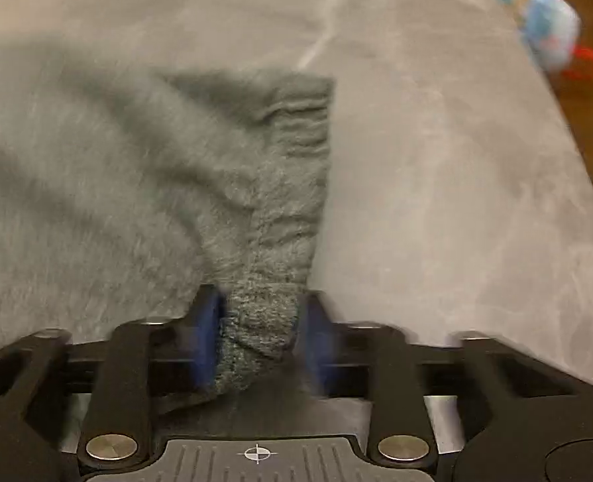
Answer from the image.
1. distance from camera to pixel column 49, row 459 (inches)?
2.1
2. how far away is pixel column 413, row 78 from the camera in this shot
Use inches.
10.8
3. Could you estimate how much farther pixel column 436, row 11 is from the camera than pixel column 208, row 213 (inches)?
6.4
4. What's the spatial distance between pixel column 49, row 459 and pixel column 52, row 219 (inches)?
5.1
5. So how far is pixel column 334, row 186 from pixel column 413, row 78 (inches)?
4.0
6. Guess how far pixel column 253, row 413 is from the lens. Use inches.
5.8
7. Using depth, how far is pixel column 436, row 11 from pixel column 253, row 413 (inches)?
12.0
